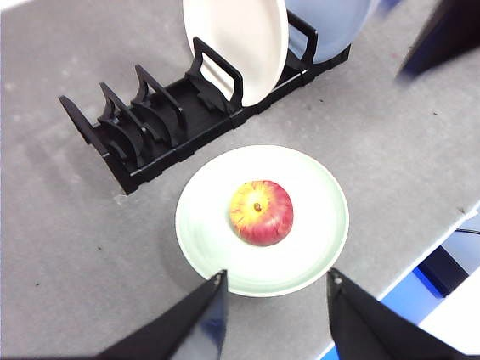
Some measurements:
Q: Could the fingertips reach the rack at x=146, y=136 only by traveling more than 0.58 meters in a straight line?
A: no
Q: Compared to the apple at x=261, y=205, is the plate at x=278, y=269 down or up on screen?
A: down
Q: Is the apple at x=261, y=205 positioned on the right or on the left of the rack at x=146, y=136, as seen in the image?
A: right
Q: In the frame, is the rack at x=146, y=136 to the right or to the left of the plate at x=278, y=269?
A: left
